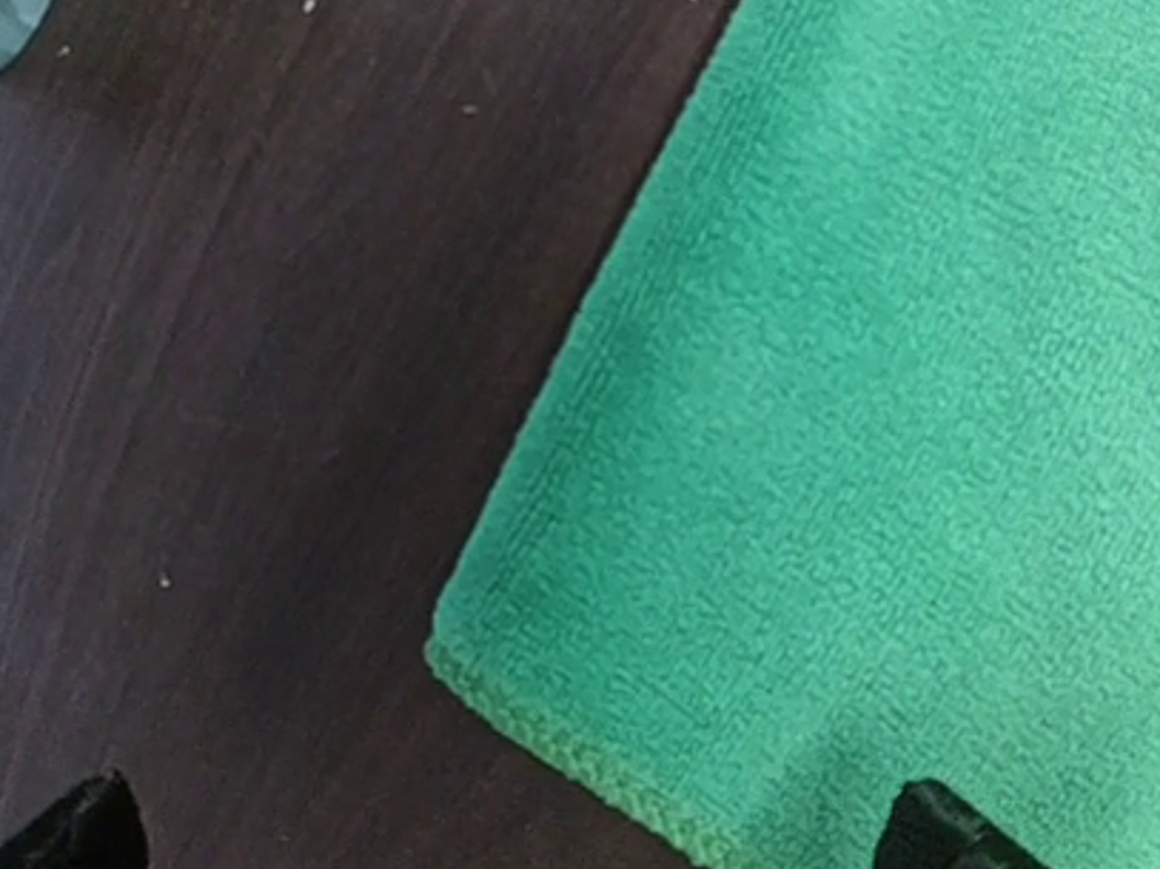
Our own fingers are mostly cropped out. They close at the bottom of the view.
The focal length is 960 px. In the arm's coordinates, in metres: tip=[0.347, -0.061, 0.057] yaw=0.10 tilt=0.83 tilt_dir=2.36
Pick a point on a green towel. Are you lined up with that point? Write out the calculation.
Green towel: at (953, 448)
Going straight down, the gripper lands at: (658, 776)
Offset right in the image ≈ 0.040 m
Offset up in the image ≈ 0.043 m
Image right, in the arm's axes = (cos(yaw), sin(yaw)) = (cos(0.10), sin(0.10)) = (0.995, 0.100)
Image up, in the arm's axes = (-sin(yaw), cos(yaw)) = (-0.100, 0.995)
Move = offset right * image right + offset up * image up = 0.040 * (0.995, 0.100) + 0.043 * (-0.100, 0.995) = (0.036, 0.047) m
Target = tip + move = (0.347, -0.061) + (0.036, 0.047) = (0.383, -0.014) m
Distance to move = sqrt(0.036^2 + 0.047^2) = 0.059 m
Lined up (within 0.02 m)? 0.059 >= 0.02, so no
